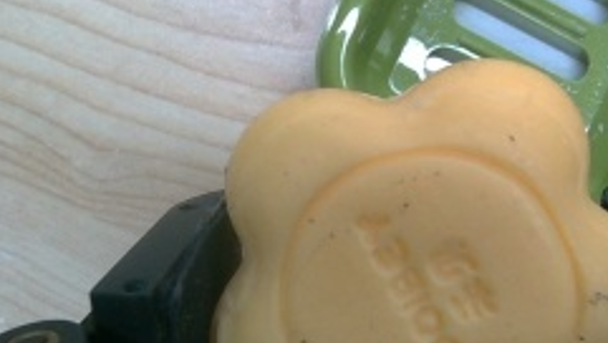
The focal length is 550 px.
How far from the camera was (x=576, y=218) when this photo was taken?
2.50 inches

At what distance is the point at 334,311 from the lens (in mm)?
65

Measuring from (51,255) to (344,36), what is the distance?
0.340 ft

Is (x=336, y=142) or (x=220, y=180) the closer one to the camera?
(x=336, y=142)

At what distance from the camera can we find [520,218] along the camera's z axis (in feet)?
0.198

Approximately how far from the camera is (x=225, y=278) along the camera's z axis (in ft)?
0.287

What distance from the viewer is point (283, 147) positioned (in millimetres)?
66

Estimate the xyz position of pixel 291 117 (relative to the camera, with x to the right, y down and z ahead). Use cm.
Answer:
(-0.1, -0.6, 6.7)

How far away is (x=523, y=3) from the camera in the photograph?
151 millimetres

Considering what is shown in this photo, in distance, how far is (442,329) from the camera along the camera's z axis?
6.2 centimetres

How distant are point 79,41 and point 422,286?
0.442 ft

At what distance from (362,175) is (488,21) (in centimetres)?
10.9

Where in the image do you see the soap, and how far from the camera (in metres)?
(435, 296), 0.062 metres

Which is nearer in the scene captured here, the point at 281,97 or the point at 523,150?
the point at 523,150

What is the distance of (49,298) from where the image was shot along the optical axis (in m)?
0.166

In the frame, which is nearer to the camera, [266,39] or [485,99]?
[485,99]

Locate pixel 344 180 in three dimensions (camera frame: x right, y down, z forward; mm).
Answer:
(5, 1, 64)

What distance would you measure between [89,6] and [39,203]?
0.185 feet
